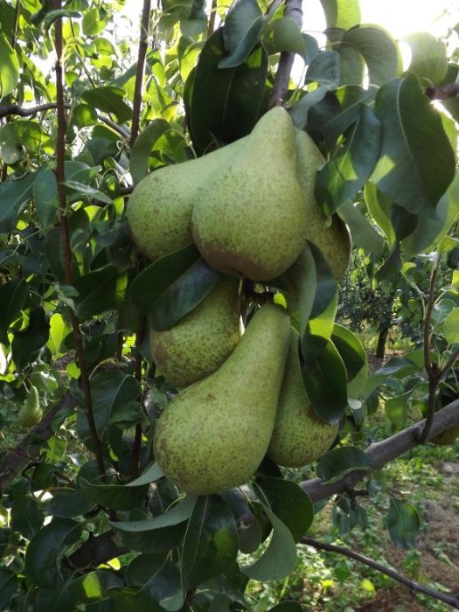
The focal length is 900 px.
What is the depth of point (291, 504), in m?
0.577
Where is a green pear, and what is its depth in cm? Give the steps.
Location: (226, 412)
Opposite edges: (181, 487), (286, 312)
Size in pixels = sqrt((286 - 181)^2 + (487 - 312)^2) = 204 px
Actual size ≈ 12.1 cm
Distance from the camera = focal length * actual size / size in pixels = 900 * 12.1 / 204 = 53.4 cm
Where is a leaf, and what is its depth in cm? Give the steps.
Location: (411, 147)
Opposite edges: (400, 79), (423, 213)
Size in pixels = sqrt((423 - 400)^2 + (213 - 79)^2) = 136 px
Actual size ≈ 7.3 cm
Distance from the camera = focal length * actual size / size in pixels = 900 * 7.3 / 136 = 48.3 cm
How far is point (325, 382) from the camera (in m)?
0.541
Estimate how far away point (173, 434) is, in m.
0.531
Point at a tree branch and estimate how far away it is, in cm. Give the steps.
Location: (65, 234)
Opposite edges: (54, 3), (103, 479)
Size in pixels = sqrt((103 - 54)^2 + (479 - 3)^2) = 479 px
Actual size ≈ 30.6 cm
Distance from the camera = focal length * actual size / size in pixels = 900 * 30.6 / 479 = 57.5 cm
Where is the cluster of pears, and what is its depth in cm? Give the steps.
Location: (211, 340)
Opposite edges: (226, 487), (271, 109)
Size in pixels = sqrt((271 - 226)^2 + (487 - 109)^2) = 381 px
Actual size ≈ 22.5 cm
Distance from the camera = focal length * actual size / size in pixels = 900 * 22.5 / 381 = 53.1 cm
